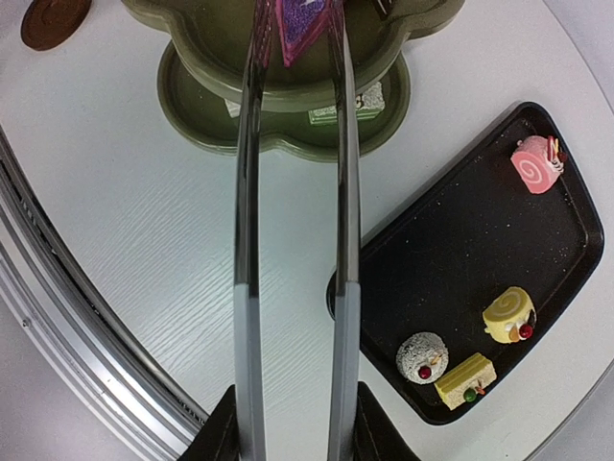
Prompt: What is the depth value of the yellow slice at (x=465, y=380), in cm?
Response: 29.9 centimeters

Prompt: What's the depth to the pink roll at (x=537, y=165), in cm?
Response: 28.6 centimeters

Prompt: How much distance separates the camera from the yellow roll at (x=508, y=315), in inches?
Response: 11.5 inches

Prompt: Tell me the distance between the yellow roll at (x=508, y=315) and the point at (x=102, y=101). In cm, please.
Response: 48.7 centimeters

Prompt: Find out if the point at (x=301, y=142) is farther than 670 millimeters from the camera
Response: No

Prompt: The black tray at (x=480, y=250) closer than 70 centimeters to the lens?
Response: Yes

